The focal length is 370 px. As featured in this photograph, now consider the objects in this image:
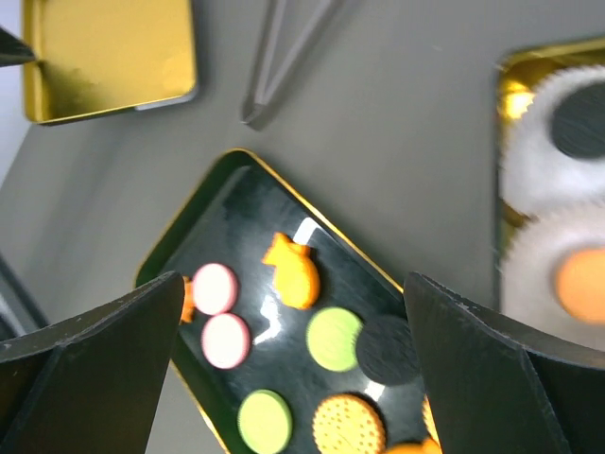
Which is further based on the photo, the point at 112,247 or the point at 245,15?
the point at 112,247

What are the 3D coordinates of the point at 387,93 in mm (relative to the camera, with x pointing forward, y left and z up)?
(291, -67, 108)

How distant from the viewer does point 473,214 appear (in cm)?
24.9

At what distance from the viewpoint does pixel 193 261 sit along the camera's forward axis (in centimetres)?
34.8

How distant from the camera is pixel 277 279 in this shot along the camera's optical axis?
28.8cm

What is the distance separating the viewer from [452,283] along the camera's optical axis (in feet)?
0.813

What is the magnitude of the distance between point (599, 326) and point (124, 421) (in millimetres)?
228

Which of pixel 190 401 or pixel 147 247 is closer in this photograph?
pixel 190 401

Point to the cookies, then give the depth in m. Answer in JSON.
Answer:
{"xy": [293, 270], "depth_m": 0.281}

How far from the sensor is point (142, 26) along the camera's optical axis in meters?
0.383

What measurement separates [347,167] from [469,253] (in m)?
0.112

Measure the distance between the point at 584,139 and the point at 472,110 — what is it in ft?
0.236

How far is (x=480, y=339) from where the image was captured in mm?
88

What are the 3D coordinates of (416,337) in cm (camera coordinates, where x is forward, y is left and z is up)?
(13.6, -4.2, -3.9)

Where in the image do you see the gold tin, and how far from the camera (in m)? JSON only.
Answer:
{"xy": [510, 85], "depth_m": 0.218}

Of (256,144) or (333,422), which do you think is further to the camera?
(256,144)

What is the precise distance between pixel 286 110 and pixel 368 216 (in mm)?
127

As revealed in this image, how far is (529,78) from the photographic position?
0.216 m

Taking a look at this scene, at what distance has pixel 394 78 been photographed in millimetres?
290
